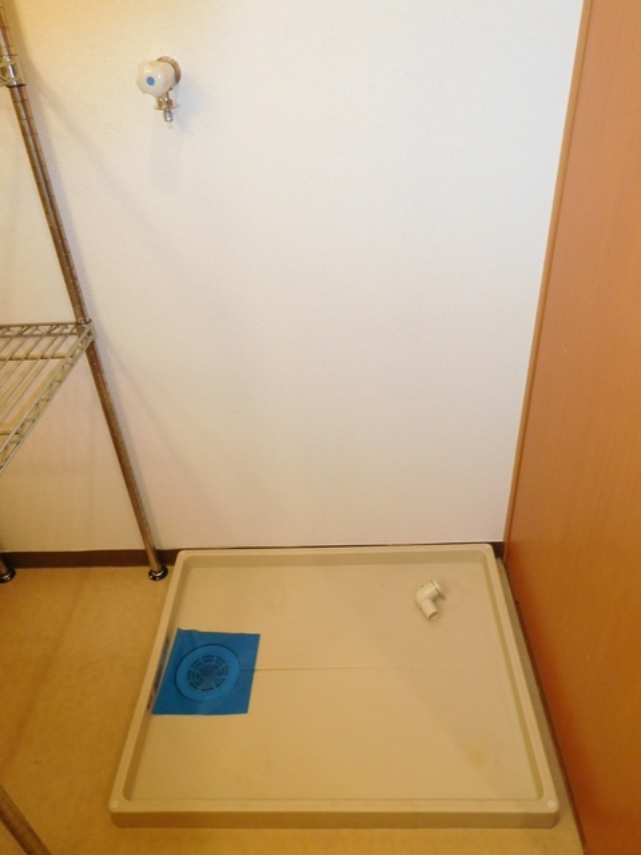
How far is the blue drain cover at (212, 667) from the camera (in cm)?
137.5
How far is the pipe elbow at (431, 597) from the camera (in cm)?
147.7
